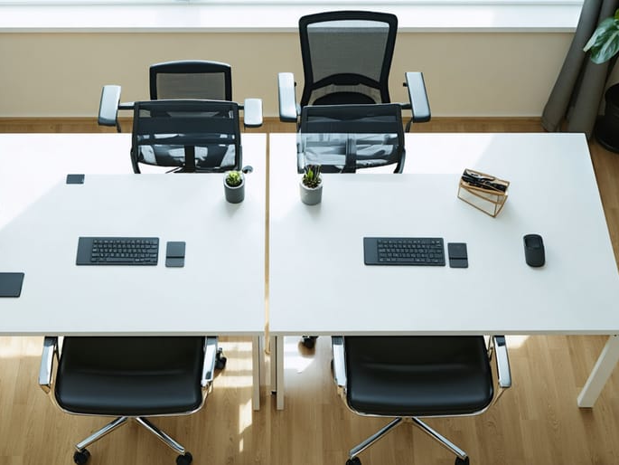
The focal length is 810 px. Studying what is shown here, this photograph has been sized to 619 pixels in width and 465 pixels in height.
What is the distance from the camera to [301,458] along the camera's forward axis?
11.2 feet

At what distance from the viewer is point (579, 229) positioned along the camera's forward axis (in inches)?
131

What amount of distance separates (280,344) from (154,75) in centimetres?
138

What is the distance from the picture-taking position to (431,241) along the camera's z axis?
127 inches

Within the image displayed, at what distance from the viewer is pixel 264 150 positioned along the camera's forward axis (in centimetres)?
365

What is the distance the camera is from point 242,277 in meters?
3.10

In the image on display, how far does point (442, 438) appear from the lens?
133 inches

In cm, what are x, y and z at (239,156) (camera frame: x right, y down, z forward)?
(-31, -34, 356)

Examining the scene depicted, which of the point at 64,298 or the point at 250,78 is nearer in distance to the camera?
the point at 64,298

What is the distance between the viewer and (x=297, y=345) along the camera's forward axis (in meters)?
3.75

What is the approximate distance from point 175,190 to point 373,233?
0.85m

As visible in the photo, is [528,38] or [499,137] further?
[528,38]

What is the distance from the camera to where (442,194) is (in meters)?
3.43

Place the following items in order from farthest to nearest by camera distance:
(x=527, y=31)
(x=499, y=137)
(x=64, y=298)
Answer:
(x=527, y=31) > (x=499, y=137) > (x=64, y=298)

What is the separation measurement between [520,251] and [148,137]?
1.62 metres

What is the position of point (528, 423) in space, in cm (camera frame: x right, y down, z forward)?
(94, 82, 355)

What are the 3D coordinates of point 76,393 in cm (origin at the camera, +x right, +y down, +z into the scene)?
(-86, 60, 298)

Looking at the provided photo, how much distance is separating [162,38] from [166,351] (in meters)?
2.01

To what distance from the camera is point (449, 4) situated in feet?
15.0

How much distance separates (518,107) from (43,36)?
2.74 metres

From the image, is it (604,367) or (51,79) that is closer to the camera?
(604,367)

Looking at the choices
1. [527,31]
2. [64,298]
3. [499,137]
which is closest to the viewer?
[64,298]

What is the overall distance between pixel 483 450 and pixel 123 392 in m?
1.53
